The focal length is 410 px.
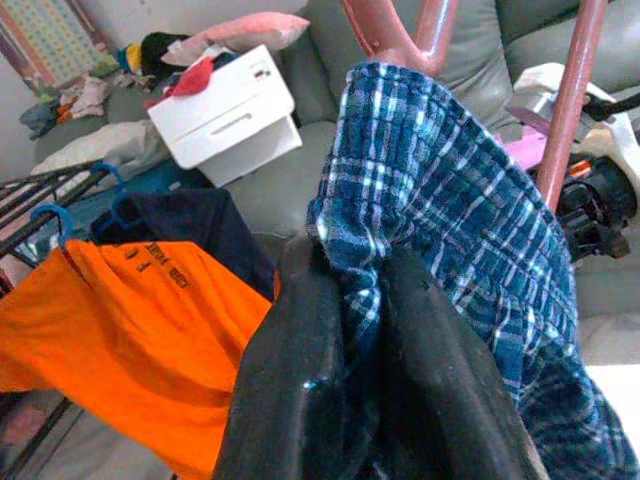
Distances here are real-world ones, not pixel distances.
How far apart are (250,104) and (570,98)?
1.047m

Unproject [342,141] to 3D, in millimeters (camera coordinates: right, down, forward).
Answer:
(4, -20, 82)

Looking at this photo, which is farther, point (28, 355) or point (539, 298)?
point (28, 355)

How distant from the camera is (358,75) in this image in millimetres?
82

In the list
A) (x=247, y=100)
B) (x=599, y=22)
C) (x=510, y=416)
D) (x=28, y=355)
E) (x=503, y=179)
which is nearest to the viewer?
(x=510, y=416)

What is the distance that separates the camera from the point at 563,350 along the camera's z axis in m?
0.108

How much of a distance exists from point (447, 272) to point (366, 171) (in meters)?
0.044

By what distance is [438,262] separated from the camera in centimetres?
10.8

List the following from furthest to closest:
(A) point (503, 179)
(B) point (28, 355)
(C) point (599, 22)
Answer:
(B) point (28, 355) → (C) point (599, 22) → (A) point (503, 179)

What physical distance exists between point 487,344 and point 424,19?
8.3cm

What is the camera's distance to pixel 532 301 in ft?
0.362

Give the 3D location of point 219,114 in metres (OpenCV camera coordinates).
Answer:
(-0.279, -0.336, 1.090)

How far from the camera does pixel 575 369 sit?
0.355 feet

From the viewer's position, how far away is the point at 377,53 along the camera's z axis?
8.9 centimetres

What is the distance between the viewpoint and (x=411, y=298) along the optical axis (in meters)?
0.068

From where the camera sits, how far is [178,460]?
757 mm

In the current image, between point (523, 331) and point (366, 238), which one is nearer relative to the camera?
point (366, 238)

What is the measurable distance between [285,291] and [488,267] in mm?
65

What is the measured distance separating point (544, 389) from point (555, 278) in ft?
0.103

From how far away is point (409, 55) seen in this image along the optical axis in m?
0.089

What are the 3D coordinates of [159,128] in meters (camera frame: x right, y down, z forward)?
(-0.439, -0.297, 1.086)

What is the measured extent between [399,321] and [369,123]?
3.9cm

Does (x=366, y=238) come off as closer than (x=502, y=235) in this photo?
Yes
